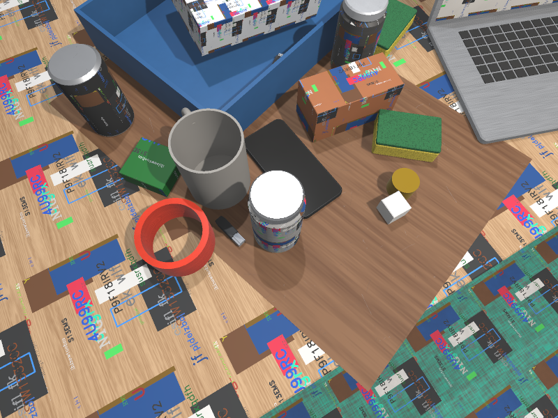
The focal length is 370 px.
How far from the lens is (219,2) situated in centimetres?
51.8

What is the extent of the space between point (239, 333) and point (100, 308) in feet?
0.593

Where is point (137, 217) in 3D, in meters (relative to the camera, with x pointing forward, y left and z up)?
(0.509, 0.198, -0.012)

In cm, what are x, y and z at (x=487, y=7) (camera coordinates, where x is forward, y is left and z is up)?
(61.5, -35.2, 34.0)

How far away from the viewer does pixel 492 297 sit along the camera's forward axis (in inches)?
44.17

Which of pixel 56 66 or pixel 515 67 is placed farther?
pixel 515 67

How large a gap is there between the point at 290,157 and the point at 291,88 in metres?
0.132

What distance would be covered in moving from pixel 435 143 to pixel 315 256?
0.770 ft

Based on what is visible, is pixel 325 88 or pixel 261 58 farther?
pixel 261 58

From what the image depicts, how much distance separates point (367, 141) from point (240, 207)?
217 mm

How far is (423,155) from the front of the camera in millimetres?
528

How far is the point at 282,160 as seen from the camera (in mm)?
533

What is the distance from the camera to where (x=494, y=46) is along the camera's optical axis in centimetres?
60.8

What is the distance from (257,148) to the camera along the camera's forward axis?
0.540 meters

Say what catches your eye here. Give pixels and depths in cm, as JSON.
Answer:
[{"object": "mug", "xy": [210, 151], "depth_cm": 52.8}, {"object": "phone", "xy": [295, 159], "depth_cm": 53.4}, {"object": "plug", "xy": [229, 230], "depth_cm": 49.0}, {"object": "box", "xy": [151, 167], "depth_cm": 50.8}]

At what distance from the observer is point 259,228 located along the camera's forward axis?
16.15 inches

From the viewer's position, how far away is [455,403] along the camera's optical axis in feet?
3.332
